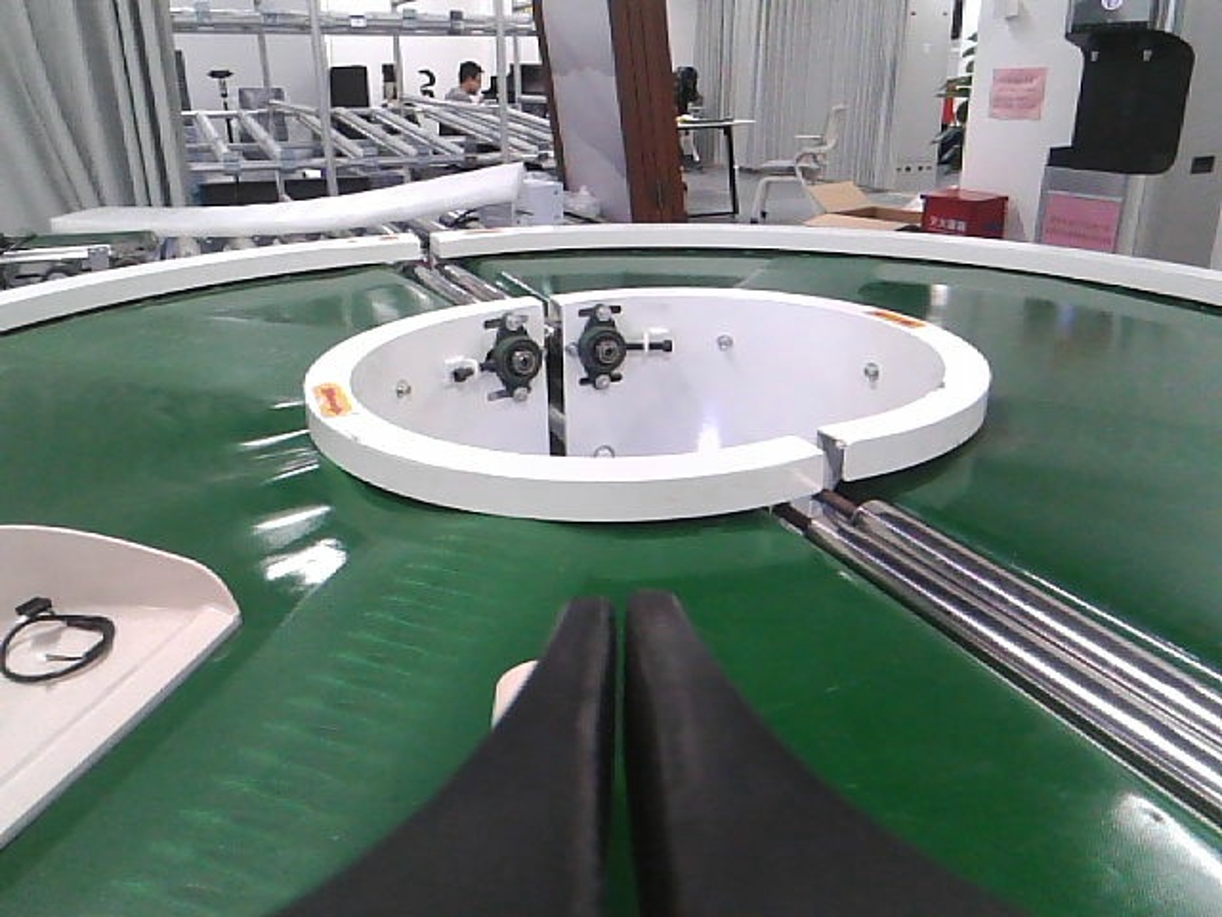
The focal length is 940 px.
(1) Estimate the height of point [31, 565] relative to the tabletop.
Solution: It's 3.3 cm up.
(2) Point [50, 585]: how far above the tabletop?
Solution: It's 2.1 cm up.
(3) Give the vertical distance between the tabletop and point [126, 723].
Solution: Its height is 0.0 cm.
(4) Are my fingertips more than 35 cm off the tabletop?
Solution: nope
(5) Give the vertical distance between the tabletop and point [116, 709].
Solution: Its height is 0.0 cm.
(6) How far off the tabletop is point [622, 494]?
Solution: It's 2.8 cm up.
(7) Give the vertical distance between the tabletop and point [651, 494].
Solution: Its height is 2.7 cm.
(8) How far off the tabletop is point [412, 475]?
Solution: It's 2.5 cm up.
